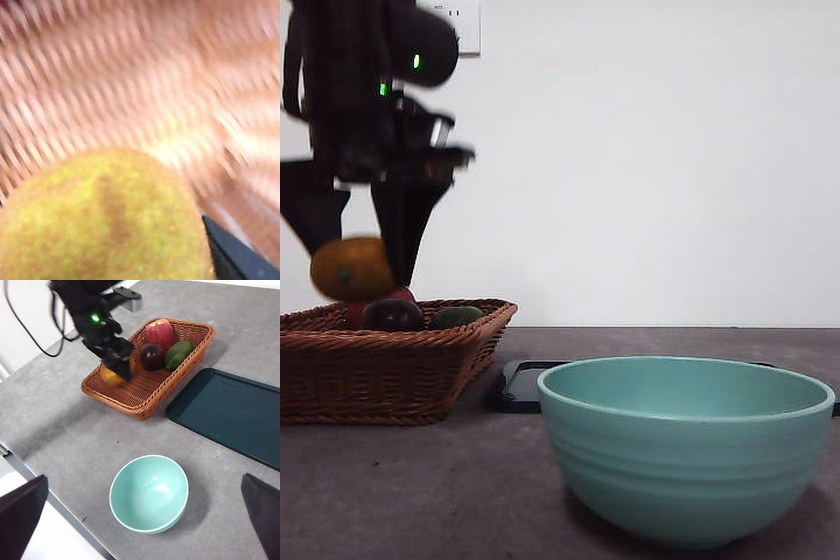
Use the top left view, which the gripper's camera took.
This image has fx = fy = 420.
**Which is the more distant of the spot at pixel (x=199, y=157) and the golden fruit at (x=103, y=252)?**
The spot at pixel (x=199, y=157)

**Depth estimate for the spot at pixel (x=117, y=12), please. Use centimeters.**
18.6 cm

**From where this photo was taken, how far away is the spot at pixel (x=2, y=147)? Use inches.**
7.8 in

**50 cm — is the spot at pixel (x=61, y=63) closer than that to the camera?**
Yes

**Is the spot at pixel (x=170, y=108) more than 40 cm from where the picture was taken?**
No

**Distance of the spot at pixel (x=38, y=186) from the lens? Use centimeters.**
9.1 cm

